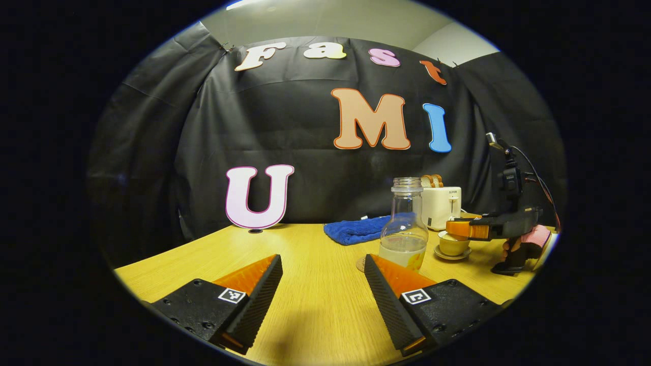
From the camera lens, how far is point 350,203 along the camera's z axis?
66.9cm

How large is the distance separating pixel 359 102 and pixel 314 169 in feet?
1.299

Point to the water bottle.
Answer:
(405, 223)

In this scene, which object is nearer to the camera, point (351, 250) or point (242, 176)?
point (351, 250)

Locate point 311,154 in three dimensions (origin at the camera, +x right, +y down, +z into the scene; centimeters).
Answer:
(-5.4, -14.3, 64.3)

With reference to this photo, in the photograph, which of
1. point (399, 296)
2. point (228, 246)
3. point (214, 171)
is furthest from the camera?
point (214, 171)

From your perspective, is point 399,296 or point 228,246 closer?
point 399,296

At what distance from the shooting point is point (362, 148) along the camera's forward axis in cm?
64.8

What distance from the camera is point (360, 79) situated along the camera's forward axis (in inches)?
24.58

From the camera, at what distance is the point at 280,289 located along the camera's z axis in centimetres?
19.7

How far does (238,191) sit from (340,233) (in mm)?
434

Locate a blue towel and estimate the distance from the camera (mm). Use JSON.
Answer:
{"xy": [356, 229], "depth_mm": 456}

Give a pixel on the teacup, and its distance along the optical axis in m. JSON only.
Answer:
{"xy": [453, 245], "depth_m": 0.216}

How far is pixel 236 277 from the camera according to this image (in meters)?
0.088

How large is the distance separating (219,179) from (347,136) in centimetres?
57.9

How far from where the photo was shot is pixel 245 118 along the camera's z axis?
606mm

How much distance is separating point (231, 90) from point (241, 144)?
37.5cm

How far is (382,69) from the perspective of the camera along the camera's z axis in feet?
2.067

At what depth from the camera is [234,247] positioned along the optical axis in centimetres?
35.4

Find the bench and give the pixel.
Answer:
(316, 315)

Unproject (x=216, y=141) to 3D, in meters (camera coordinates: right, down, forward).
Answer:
(-0.490, -0.230, 0.596)

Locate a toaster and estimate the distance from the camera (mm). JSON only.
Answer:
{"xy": [442, 206], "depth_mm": 427}
